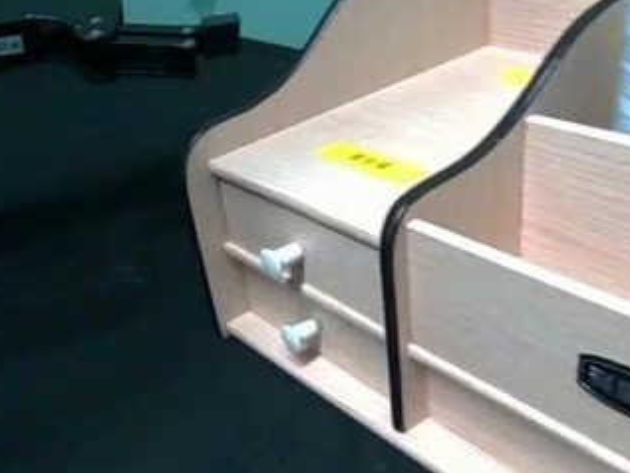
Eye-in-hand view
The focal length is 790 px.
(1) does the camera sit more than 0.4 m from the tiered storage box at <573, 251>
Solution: no
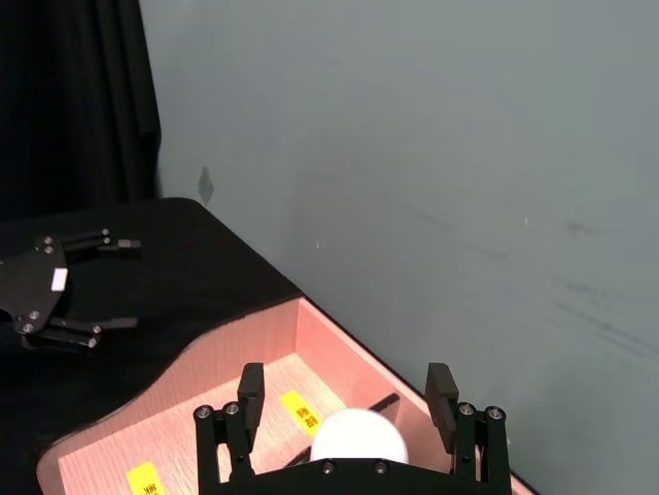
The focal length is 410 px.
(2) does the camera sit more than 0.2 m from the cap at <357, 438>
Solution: no
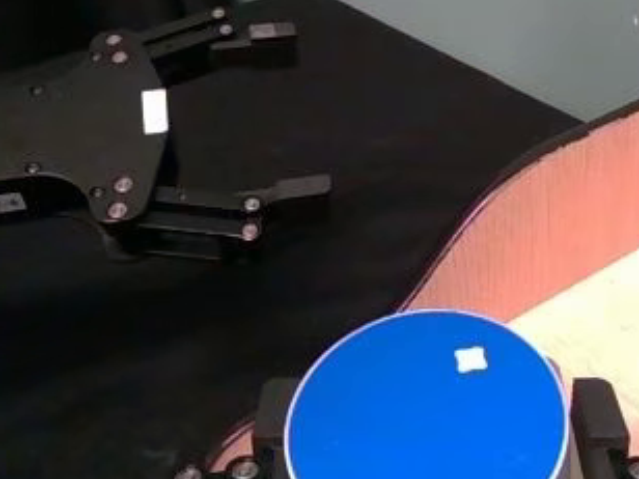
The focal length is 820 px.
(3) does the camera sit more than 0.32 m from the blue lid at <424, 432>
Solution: no
